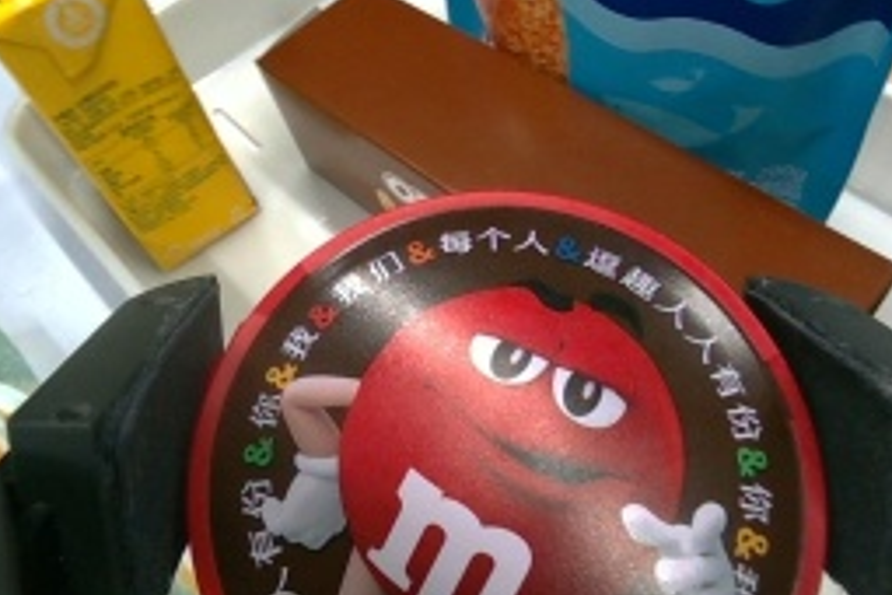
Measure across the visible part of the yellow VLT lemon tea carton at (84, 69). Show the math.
Physical size ~ 3.9 cm
Opposite edges: (33, 104), (155, 22)
Size in the image = sqrt((155 - 33)**2 + (104 - 22)**2) = 147 px
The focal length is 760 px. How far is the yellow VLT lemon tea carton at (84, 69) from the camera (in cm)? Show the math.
Distance from the camera = focal length * physical size / size in the image = 760 * 3.9 / 147 = 20.2 cm
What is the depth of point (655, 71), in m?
0.194
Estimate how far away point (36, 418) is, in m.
0.065
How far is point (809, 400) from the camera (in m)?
0.081
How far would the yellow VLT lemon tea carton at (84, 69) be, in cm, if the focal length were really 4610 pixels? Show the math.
Distance from the camera = focal length * physical size / size in the image = 4610 * 3.9 / 147 = 122.3 cm
